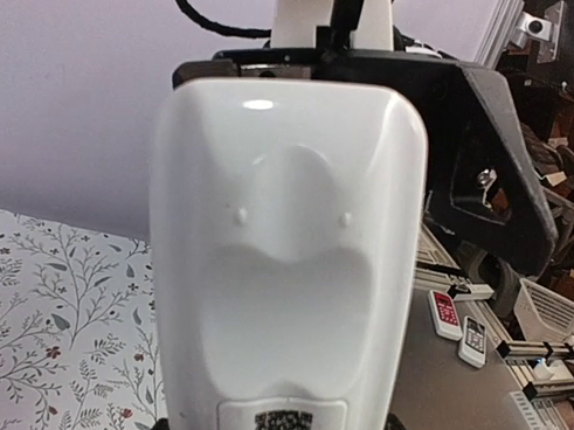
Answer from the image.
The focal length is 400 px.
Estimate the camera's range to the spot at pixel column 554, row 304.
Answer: 110.8 cm
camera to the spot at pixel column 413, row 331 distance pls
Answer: 66.4 cm
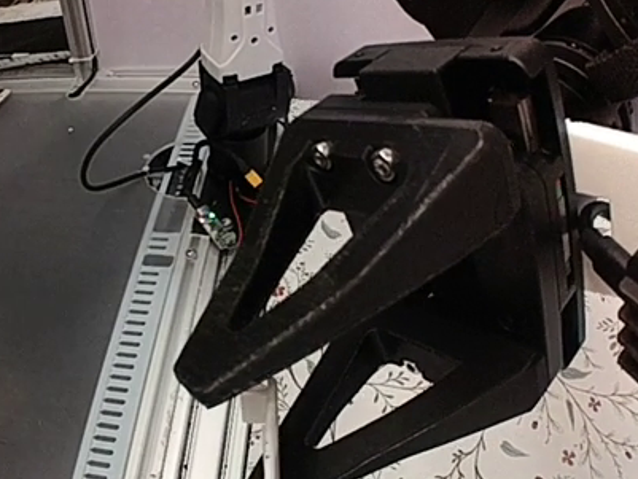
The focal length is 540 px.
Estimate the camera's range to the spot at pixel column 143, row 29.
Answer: 68.1 cm
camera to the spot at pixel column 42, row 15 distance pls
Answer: 76.1 cm
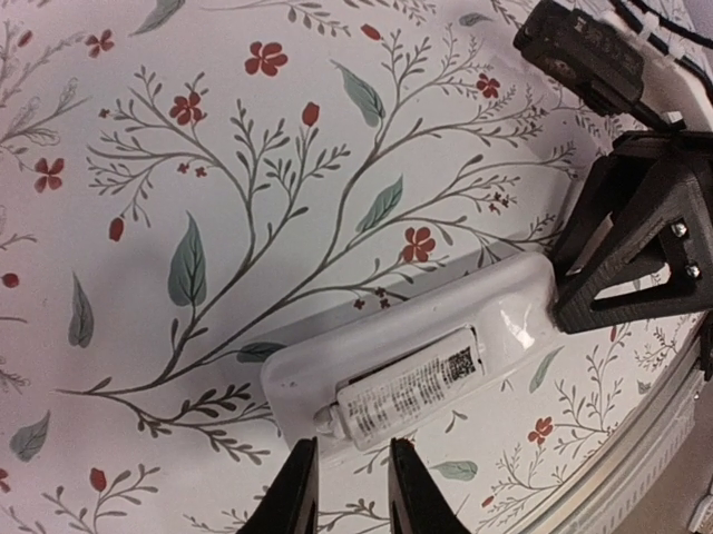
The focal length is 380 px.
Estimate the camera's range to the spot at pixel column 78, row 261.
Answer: 11.1 cm
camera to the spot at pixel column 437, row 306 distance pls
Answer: 13.6 cm
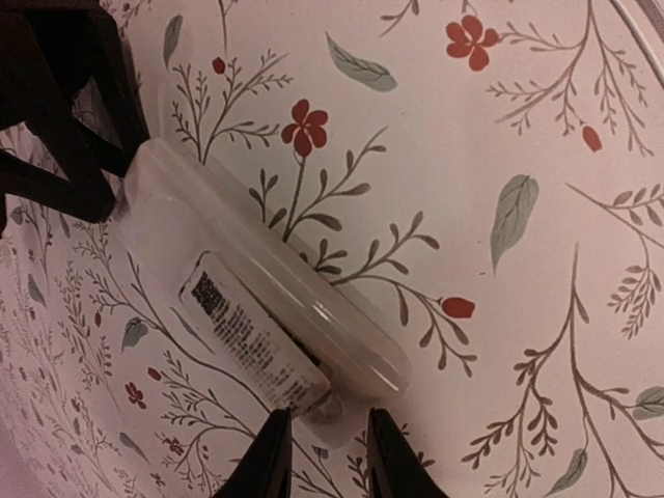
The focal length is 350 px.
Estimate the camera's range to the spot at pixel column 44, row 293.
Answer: 19.1 cm
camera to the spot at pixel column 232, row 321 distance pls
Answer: 10.3 cm
